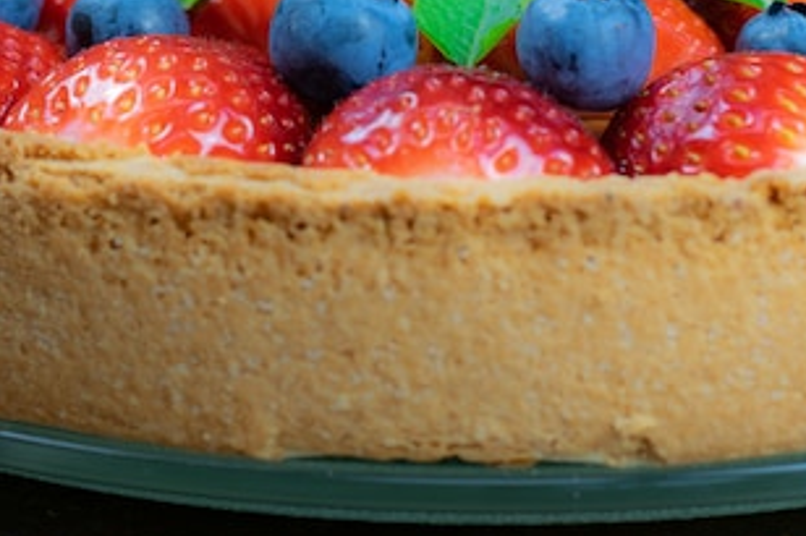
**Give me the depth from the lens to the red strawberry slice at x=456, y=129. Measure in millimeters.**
383 mm

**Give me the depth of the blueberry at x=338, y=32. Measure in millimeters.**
399 mm

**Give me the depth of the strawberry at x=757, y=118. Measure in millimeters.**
385 mm

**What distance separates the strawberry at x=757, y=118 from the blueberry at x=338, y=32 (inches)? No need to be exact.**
2 in

